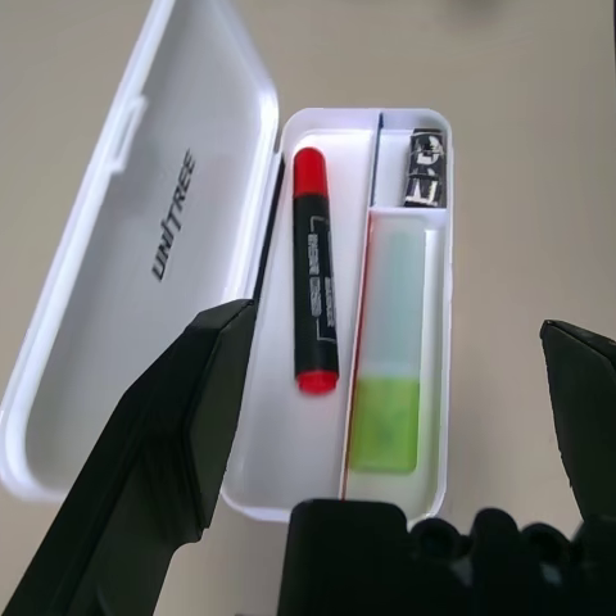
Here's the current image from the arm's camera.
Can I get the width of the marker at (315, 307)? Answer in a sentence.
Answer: Measured across, the marker at (315, 307) comes to 16 mm.
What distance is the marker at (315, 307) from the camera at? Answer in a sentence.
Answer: Measured from the camera, the marker at (315, 307) is 212 mm away.
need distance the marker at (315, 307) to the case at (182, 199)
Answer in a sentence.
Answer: The estimated distance from the case at (182, 199) to the marker at (315, 307) is 66 mm.
